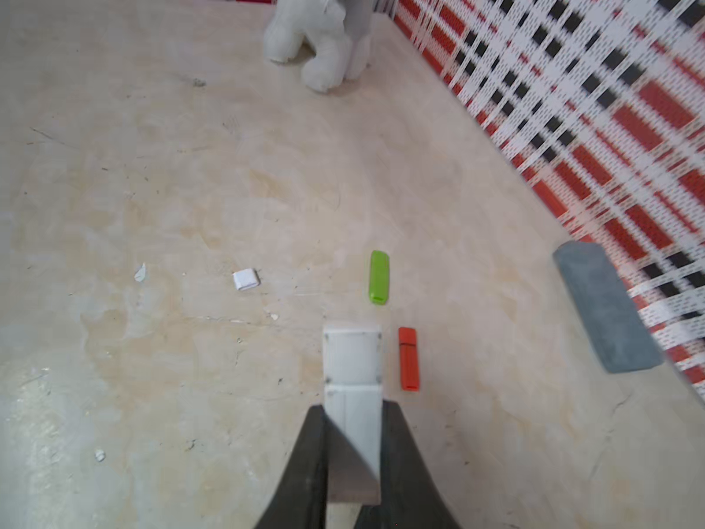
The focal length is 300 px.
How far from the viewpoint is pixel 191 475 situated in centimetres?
20.9

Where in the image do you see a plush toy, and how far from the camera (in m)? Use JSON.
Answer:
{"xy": [319, 41], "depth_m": 0.403}

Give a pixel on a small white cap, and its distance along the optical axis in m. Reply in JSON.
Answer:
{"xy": [245, 279], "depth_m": 0.276}

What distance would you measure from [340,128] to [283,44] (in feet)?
0.476

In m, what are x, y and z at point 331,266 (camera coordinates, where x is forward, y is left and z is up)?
(0.319, 0.022, -0.002)

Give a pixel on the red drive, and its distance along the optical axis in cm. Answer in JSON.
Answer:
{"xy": [408, 359], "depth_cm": 29.1}

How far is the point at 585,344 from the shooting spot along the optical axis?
0.378m

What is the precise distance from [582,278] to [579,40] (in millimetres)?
325

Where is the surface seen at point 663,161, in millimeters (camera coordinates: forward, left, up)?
(398, -419, 129)

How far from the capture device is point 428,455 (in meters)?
0.263

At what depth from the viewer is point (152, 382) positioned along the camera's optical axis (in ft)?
0.742

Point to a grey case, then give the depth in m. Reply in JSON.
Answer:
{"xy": [603, 306], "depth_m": 0.372}

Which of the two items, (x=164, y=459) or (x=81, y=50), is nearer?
(x=164, y=459)

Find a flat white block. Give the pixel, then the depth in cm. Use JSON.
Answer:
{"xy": [353, 366], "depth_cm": 9.1}

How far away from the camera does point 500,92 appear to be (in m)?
0.542

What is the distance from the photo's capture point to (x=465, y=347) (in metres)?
0.324

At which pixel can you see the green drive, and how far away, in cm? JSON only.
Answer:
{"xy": [380, 277], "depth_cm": 32.1}

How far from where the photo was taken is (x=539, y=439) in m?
0.301

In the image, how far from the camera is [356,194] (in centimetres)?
37.6

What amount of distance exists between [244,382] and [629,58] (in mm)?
593

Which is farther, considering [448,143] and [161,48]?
[448,143]

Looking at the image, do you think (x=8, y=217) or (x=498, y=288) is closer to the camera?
(x=8, y=217)

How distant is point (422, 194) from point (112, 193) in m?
0.355
